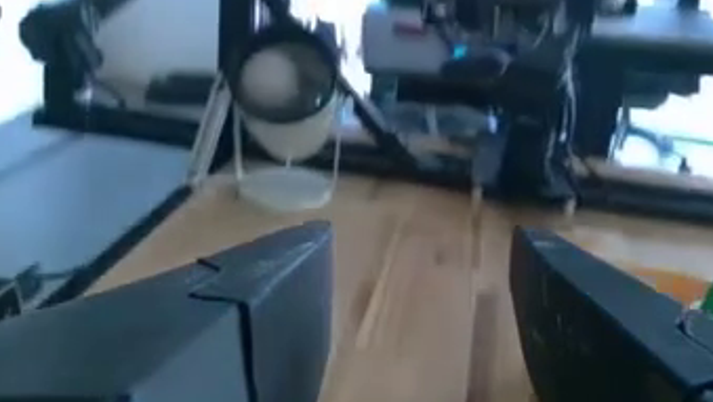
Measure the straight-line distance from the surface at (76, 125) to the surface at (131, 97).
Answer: I'd say 8.0 centimetres.
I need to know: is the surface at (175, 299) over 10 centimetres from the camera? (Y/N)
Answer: N
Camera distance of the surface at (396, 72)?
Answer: Approximately 108.0 centimetres.
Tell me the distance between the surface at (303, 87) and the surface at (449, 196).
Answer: Somewhere around 22.8 centimetres.
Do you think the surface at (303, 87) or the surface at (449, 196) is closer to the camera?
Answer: I'd say the surface at (303, 87).
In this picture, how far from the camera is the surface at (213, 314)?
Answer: Maybe 6.8 centimetres.
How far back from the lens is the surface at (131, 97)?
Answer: 93.2 centimetres.
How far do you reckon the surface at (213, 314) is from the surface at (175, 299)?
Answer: Roughly 0.7 centimetres.
